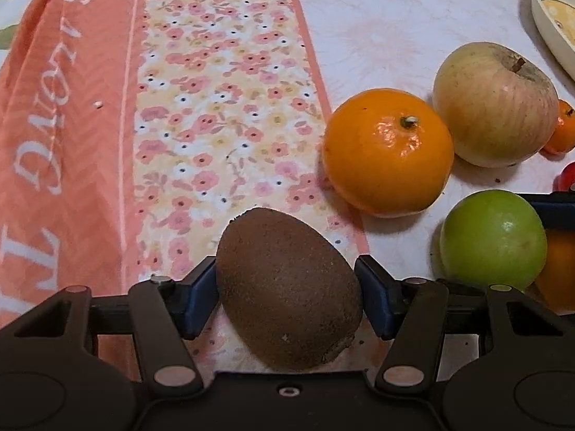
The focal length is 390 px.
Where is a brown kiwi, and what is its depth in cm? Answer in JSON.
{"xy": [289, 291], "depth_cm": 12.7}
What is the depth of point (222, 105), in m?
0.205
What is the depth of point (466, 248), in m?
0.149
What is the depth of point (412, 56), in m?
0.243
